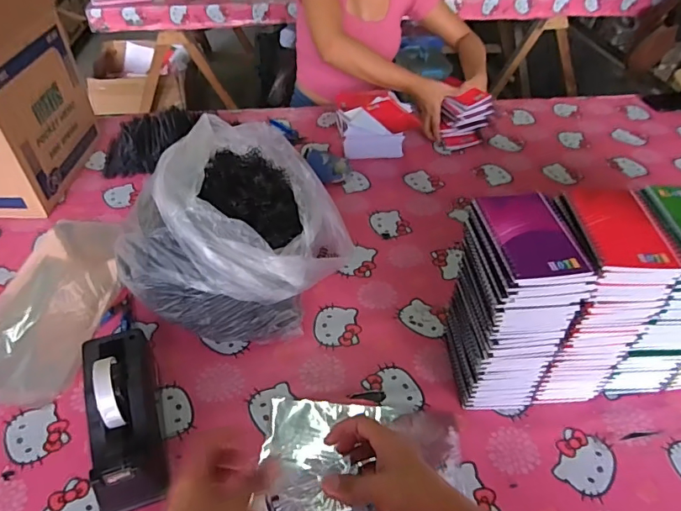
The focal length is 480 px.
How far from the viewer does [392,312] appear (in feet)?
2.63

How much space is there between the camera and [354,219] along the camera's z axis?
97.0 centimetres

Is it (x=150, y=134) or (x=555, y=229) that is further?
(x=150, y=134)

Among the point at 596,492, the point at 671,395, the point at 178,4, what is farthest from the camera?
the point at 178,4

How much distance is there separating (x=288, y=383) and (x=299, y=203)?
0.30m

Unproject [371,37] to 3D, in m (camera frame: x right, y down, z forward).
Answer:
(0.084, -0.595, 1.312)

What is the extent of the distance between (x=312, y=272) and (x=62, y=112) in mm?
688

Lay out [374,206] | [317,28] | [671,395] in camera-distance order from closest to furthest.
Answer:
1. [671,395]
2. [374,206]
3. [317,28]

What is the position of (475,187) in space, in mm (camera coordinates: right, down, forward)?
(299, -152, 1066)

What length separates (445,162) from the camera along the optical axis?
44.47 inches

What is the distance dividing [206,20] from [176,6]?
12.6cm

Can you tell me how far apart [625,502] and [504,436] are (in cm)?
15.3

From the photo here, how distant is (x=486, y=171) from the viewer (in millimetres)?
1111

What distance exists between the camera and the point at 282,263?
0.71 m

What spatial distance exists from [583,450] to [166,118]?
104.2 cm

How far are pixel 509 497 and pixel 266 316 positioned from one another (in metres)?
0.41

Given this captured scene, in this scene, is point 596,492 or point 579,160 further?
point 579,160

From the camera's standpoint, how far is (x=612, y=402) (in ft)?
2.27

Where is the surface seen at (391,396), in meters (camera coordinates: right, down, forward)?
(0.073, 0.202, 0.690)

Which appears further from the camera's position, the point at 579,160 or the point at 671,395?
the point at 579,160

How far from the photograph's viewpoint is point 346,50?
1121 millimetres

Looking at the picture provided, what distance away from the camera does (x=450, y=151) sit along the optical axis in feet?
3.80

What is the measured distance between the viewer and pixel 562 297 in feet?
1.66
